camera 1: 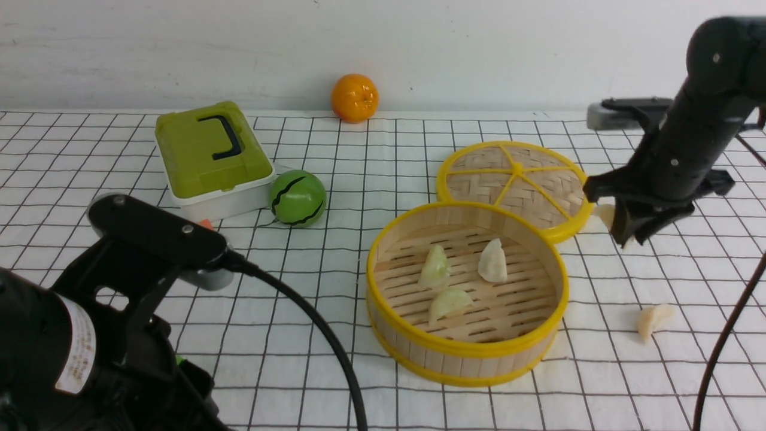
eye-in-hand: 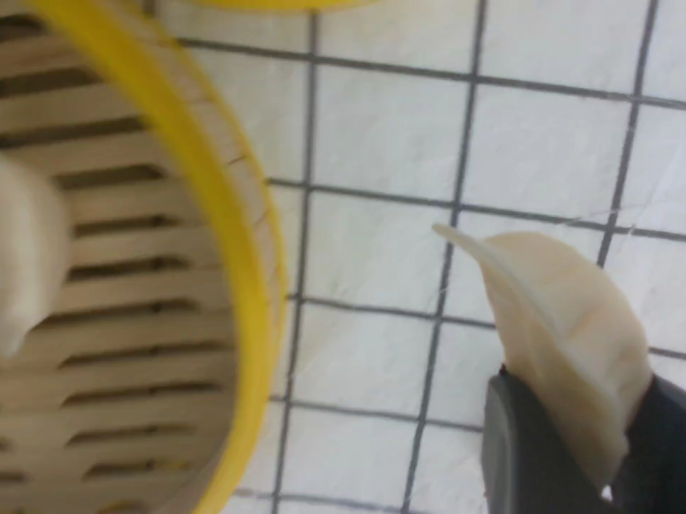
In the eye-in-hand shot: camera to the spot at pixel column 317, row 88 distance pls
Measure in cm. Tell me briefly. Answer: Approximately 20.4 cm.
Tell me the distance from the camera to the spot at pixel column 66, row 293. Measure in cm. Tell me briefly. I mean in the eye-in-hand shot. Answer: Around 19.2 cm.
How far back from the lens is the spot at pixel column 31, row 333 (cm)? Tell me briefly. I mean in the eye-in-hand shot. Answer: It's roughly 19.7 cm from the lens.
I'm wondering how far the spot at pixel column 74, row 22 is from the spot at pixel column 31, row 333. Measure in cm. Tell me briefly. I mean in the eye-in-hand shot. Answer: Best guess: 10.4 cm.
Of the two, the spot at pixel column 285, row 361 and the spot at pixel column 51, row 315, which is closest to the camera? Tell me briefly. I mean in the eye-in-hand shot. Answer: the spot at pixel column 51, row 315
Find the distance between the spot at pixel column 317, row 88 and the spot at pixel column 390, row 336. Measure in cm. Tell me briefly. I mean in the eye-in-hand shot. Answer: approx 8.8 cm
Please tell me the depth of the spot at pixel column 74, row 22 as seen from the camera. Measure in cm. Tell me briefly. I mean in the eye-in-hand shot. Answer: Somewhere near 13.5 cm.
